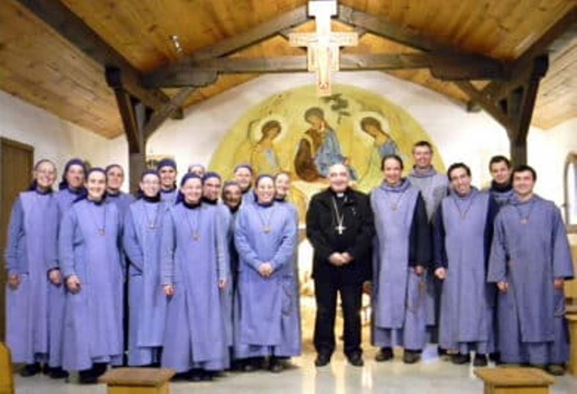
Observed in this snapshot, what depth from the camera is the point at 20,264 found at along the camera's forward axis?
652 centimetres

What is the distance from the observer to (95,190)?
20.2ft

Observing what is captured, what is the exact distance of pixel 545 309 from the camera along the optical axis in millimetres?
6410

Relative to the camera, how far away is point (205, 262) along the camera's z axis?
6.18m

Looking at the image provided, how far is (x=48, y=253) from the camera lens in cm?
639

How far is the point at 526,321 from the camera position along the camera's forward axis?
6.41 meters

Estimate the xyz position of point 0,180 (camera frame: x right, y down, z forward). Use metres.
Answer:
(-3.12, -0.18, 8.57)

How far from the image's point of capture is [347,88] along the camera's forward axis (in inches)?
519

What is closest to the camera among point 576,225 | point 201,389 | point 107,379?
point 107,379

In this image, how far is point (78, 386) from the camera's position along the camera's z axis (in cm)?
601

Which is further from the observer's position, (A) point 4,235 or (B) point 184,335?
(A) point 4,235

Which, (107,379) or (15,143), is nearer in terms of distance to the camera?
(107,379)

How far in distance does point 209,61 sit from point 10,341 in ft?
17.1

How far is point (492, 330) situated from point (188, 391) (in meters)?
2.66

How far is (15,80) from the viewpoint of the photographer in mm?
8703

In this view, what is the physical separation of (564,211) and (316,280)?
6450mm

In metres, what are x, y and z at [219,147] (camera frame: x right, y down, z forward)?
(-1.15, -0.82, 13.23)

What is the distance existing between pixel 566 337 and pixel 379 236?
1727 millimetres

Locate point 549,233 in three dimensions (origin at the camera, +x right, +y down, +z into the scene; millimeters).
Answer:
(2128, 297, 6445)

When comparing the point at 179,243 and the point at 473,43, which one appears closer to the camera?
the point at 179,243

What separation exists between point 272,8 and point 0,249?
177 inches

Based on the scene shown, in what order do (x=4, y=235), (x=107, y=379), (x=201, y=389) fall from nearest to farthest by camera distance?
(x=107, y=379) → (x=201, y=389) → (x=4, y=235)

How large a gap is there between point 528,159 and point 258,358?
7747 mm
